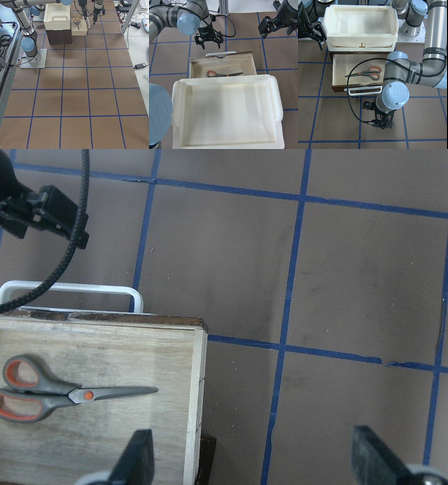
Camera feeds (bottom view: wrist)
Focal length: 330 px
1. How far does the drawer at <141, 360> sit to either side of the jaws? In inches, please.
Left 4.6 inches.
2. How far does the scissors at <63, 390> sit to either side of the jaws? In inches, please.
Left 8.1 inches.
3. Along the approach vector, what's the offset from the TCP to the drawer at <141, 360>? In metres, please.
0.235 metres.
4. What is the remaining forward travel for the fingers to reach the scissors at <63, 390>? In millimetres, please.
221 millimetres.
